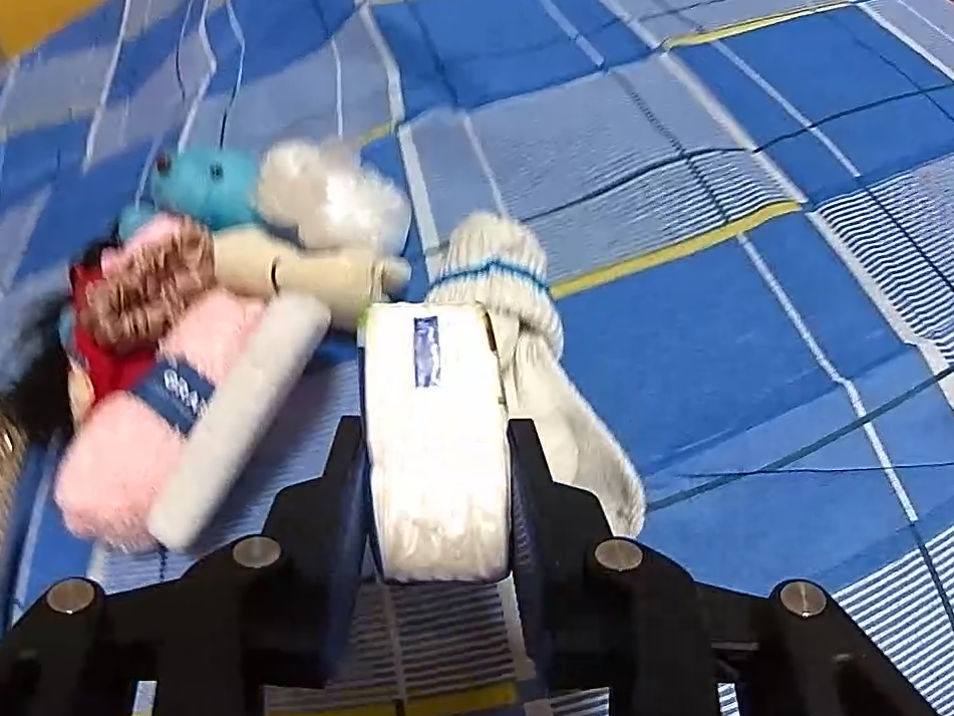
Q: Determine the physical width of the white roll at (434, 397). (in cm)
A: 2.5 cm
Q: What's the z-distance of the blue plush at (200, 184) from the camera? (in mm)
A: 303 mm
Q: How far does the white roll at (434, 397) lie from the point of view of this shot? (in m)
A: 0.112 m
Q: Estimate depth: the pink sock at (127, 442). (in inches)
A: 8.1 in
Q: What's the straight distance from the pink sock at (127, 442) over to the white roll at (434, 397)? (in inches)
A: 6.1 in
